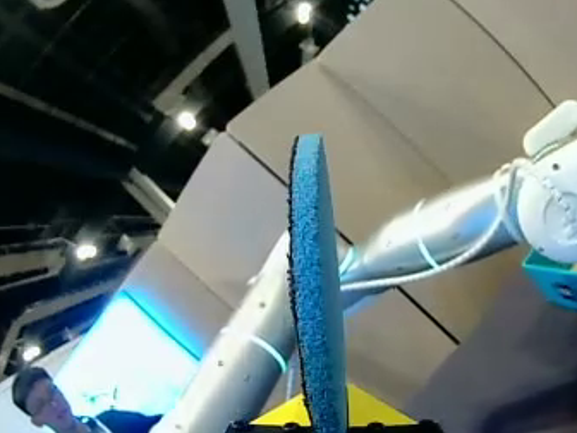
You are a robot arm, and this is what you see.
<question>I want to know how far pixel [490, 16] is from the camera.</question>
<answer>about 158.0 centimeters</answer>
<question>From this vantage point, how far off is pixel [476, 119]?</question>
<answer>about 176.9 centimeters</answer>
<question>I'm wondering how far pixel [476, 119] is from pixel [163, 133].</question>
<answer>about 551.3 centimeters</answer>
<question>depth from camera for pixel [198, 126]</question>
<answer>about 611.6 centimeters</answer>
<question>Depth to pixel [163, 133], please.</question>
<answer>about 611.2 centimeters</answer>
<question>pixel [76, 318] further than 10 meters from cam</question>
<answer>no</answer>
